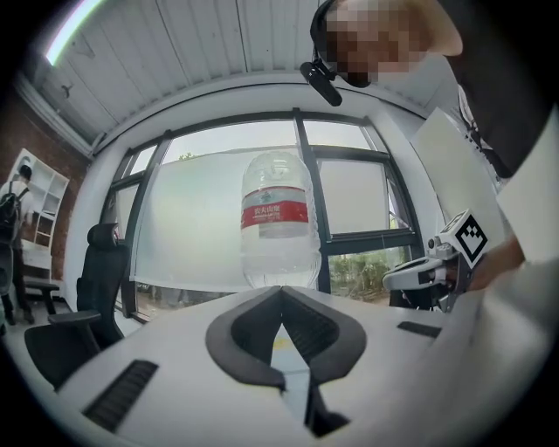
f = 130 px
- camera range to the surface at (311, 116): 124.2 centimeters
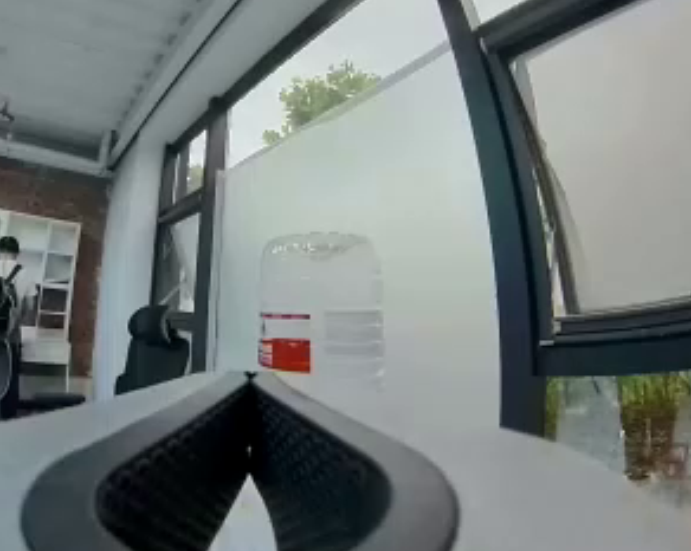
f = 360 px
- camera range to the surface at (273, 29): 154.1 centimeters
